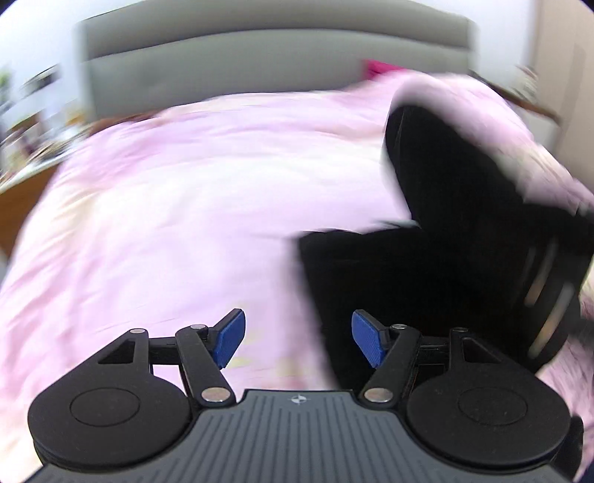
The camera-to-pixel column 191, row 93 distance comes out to 34.2 inches.
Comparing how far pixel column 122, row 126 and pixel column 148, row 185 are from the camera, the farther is pixel column 122, row 126.
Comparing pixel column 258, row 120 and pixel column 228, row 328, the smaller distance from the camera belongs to pixel column 228, row 328.
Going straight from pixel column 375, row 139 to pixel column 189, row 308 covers 21.3 inches.
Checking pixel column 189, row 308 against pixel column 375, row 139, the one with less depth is pixel column 189, row 308.
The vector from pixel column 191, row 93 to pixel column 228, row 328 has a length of 41.1 inches.
